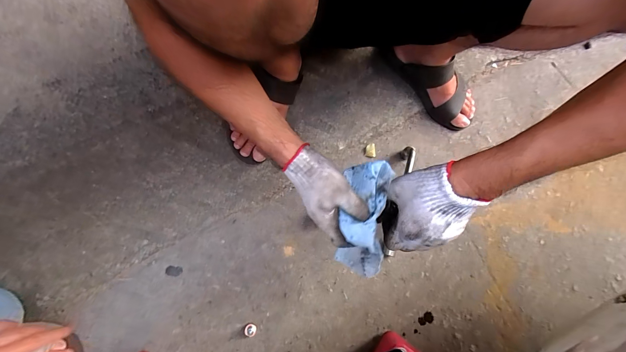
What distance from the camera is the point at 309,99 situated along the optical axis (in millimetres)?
604

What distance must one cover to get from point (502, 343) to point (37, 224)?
33.84 inches

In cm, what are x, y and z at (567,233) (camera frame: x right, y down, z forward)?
(51.5, 11.7, 57.5)

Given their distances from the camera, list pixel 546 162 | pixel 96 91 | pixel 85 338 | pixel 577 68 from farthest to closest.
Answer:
pixel 577 68, pixel 96 91, pixel 85 338, pixel 546 162

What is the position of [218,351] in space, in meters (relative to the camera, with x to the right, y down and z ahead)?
(-0.163, 0.302, 0.487)

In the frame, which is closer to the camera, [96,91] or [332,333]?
[332,333]

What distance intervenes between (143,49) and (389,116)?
53.3 centimetres

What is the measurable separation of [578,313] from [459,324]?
21.5 centimetres

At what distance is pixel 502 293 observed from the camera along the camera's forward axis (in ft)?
1.74

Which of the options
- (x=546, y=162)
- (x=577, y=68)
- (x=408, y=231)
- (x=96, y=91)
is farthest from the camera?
(x=577, y=68)

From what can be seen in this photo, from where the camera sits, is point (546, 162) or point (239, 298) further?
point (239, 298)

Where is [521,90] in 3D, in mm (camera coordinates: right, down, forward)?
(516, -211, 701)

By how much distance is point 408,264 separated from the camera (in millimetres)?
541

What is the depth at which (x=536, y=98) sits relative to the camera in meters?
0.70

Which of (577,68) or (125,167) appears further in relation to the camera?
(577,68)

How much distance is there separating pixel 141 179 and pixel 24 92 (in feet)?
0.91

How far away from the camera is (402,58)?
603mm

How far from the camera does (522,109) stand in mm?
682

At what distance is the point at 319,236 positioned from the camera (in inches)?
21.57

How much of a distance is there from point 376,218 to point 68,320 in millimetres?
574

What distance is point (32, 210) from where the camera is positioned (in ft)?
1.68

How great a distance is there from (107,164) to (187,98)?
0.635ft

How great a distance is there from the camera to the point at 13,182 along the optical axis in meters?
0.52
